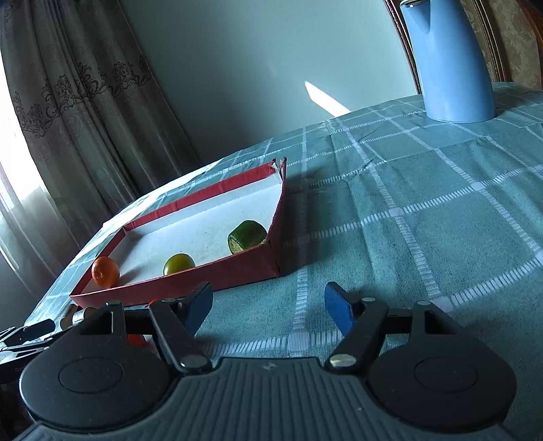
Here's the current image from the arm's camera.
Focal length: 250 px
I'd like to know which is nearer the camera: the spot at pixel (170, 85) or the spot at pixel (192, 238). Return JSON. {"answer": "spot at pixel (192, 238)"}
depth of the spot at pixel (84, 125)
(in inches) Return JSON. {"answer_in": 31.3}
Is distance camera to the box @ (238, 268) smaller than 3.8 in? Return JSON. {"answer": false}
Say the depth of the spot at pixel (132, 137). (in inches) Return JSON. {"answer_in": 40.6}
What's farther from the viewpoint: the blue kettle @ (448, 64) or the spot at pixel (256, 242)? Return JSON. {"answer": "blue kettle @ (448, 64)"}
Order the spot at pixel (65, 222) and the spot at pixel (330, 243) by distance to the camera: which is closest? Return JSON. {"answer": "spot at pixel (330, 243)"}
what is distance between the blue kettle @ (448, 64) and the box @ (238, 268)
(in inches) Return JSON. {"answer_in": 16.7}
